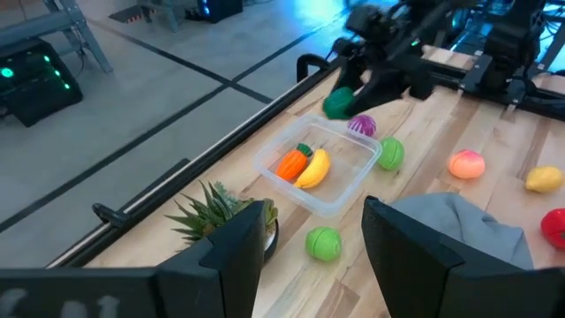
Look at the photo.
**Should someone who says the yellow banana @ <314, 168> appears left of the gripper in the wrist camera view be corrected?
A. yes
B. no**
A.

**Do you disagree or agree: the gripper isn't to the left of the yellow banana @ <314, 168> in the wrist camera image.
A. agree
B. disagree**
B.

